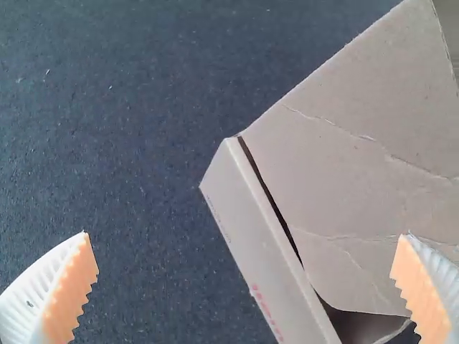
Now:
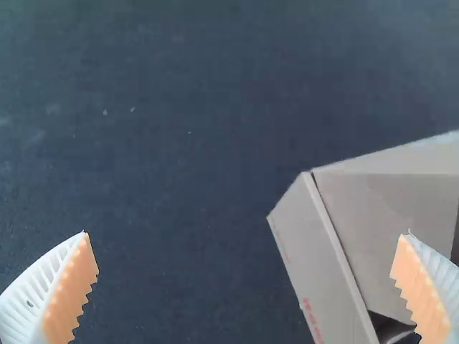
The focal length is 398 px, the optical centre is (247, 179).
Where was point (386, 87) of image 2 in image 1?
[358, 17]
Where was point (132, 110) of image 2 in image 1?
[49, 73]
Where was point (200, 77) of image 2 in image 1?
[128, 24]
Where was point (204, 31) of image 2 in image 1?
out of view
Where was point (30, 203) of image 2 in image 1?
out of view
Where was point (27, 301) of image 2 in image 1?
on the gripper
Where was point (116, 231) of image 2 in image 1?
[36, 221]
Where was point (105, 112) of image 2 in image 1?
[21, 81]
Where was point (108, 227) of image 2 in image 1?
[27, 217]
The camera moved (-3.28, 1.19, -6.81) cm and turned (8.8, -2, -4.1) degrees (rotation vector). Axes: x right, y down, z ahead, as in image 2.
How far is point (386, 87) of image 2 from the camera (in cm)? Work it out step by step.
Same point in image 1: (358, 17)
Lens distortion: too large to triangulate
Depth ≈ 43.3 cm
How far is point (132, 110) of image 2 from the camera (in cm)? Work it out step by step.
Same point in image 1: (49, 73)
Lens distortion: too large to triangulate
Depth ≈ 33.8 cm
